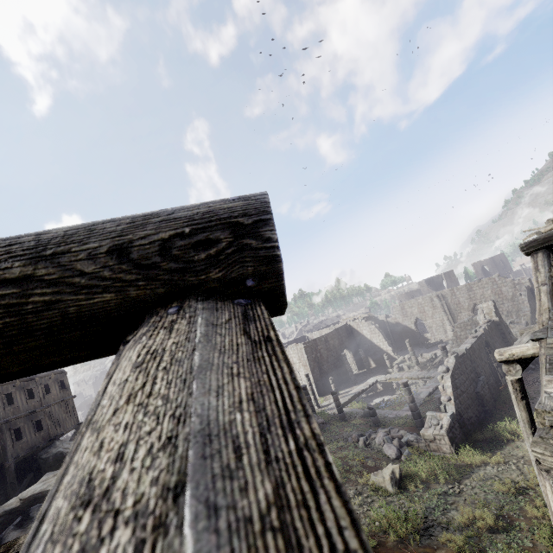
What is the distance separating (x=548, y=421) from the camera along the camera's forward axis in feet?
16.1

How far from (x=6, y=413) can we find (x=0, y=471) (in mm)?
4654

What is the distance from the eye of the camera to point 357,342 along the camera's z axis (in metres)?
41.3

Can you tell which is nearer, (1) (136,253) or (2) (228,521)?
(2) (228,521)

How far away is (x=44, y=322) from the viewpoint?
71 centimetres

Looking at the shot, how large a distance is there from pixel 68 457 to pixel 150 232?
1.75ft

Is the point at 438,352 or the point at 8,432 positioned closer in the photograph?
the point at 8,432

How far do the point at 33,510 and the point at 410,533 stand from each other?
1658cm

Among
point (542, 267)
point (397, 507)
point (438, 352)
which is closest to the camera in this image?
point (542, 267)

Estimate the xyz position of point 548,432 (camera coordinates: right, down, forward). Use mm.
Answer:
(4764, 2734, 4848)

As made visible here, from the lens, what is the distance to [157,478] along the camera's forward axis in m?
0.31

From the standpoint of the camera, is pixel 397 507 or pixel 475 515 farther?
pixel 397 507

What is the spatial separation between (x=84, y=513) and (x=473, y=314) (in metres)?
36.5

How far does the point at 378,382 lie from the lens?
3262 cm

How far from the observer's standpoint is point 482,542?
8.01 meters

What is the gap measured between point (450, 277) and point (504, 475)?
64280mm

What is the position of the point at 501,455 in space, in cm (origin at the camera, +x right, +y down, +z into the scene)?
(1026, 817, 1260)

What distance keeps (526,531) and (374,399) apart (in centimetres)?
2095

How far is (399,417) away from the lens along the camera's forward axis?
2123cm

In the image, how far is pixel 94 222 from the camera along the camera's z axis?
33.1 inches

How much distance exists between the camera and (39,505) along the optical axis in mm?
13320

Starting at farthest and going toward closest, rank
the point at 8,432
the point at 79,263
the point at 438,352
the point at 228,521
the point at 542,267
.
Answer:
the point at 438,352
the point at 8,432
the point at 542,267
the point at 79,263
the point at 228,521

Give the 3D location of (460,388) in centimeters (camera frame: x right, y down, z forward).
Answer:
(1091, 662, 1636)
